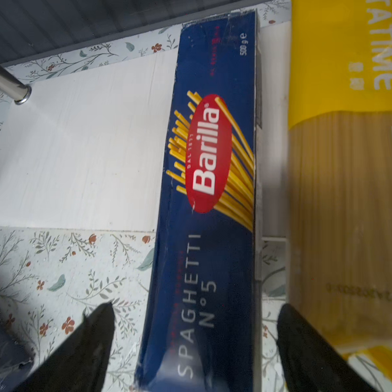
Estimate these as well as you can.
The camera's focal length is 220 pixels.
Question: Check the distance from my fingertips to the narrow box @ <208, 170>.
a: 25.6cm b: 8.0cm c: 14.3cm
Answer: b: 8.0cm

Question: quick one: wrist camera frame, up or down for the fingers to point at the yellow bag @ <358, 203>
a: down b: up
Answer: b: up

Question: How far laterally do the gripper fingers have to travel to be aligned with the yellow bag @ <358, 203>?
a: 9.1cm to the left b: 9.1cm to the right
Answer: b: 9.1cm to the right

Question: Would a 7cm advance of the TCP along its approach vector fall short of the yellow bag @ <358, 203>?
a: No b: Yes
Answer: a: No

